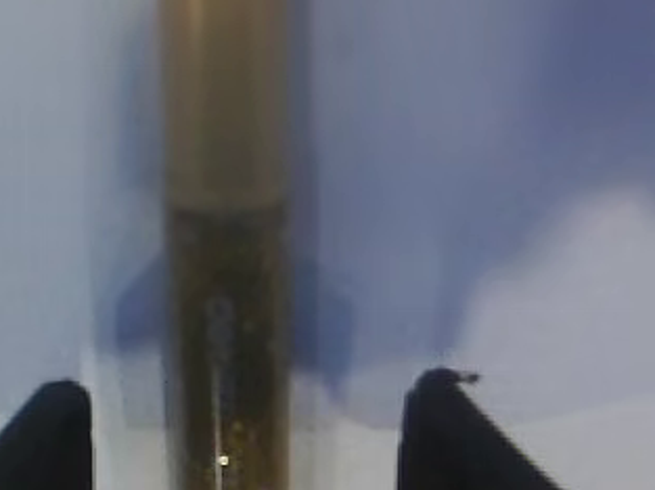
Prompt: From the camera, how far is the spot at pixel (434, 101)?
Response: roughly 11.5 centimetres

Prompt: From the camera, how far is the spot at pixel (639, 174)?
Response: roughly 12.1 centimetres

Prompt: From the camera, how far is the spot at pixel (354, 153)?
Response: roughly 11.8 centimetres

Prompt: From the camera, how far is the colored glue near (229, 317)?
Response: roughly 11.5 centimetres

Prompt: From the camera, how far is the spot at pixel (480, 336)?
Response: roughly 13.0 centimetres

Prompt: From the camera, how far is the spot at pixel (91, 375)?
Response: roughly 12.9 centimetres

